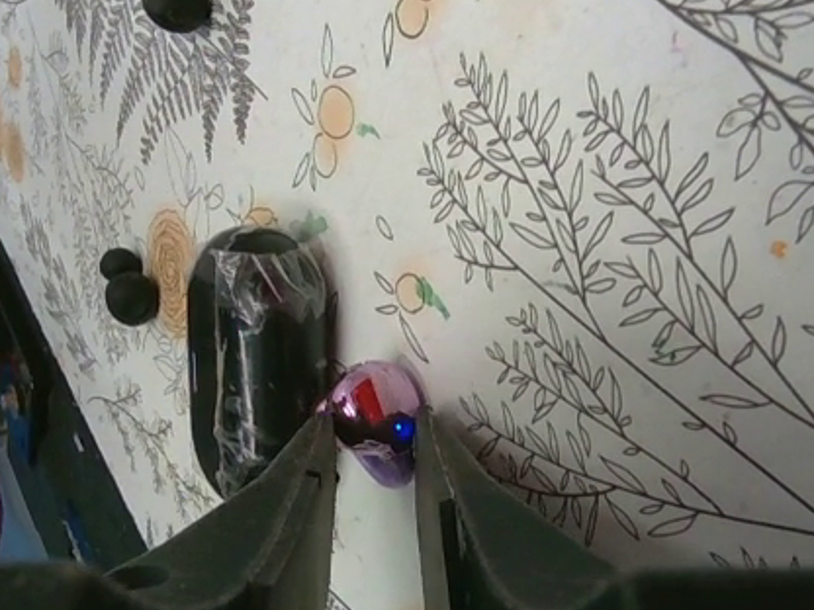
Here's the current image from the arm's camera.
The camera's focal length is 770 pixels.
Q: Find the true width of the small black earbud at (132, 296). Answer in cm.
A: That'd be about 1.6cm.
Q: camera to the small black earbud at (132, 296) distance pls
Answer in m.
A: I'd say 0.244m.
